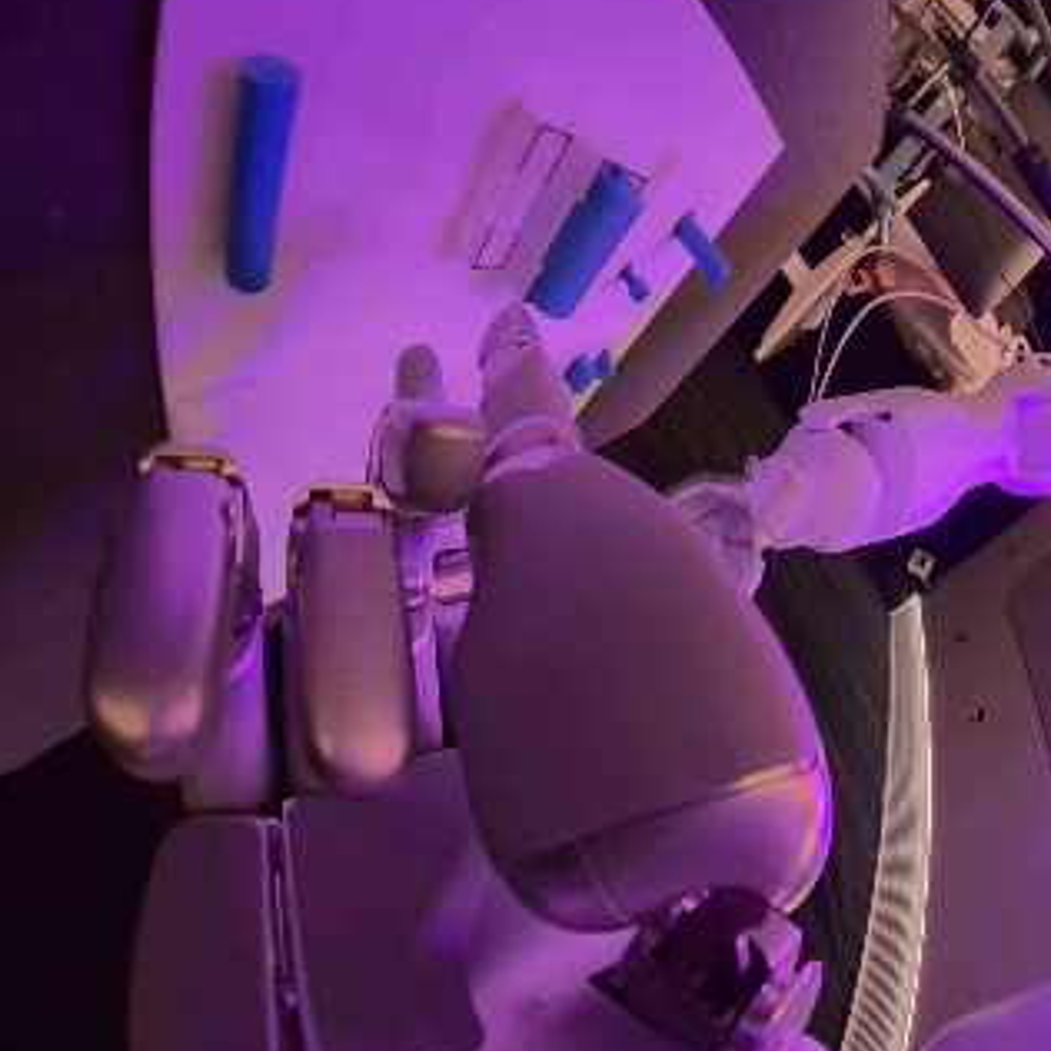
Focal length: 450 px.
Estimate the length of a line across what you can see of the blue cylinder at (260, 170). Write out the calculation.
True span ≈ 4.8 cm
Opposite edges: (248, 291), (272, 56)
Span in pixels = √((272 − 248)² + (291 − 56)²) = 236 px
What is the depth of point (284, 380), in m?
0.160
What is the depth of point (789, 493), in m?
0.310
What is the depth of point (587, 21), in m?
0.116
